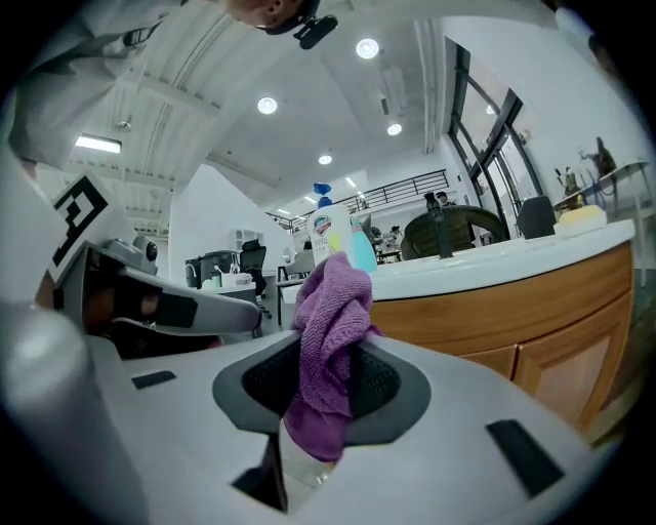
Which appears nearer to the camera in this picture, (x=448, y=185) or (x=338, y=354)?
(x=338, y=354)

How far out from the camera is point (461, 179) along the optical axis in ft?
11.977

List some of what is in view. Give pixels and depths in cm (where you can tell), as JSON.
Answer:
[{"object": "wooden cabinet doors", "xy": [534, 338]}, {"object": "cloth", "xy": [330, 338], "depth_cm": 7.4}]

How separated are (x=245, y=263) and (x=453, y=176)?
21.539ft

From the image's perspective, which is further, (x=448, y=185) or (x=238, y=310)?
(x=448, y=185)

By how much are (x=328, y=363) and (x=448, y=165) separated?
22.180 ft

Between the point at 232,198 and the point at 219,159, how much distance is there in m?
2.153

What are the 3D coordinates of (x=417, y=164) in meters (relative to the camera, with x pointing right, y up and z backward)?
(3.590, 3.625, -4.944)

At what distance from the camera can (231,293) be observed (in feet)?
2.488

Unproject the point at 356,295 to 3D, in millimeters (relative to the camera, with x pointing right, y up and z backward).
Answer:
(18, -22, -90)

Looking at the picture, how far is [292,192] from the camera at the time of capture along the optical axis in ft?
20.857

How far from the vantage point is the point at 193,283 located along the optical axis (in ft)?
6.649

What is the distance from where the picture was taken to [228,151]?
4055 millimetres

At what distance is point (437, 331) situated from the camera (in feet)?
0.445

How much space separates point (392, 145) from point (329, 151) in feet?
7.794

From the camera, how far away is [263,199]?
596.8cm

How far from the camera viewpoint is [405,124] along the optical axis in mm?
3902

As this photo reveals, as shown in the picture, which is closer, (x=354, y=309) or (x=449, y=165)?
(x=354, y=309)
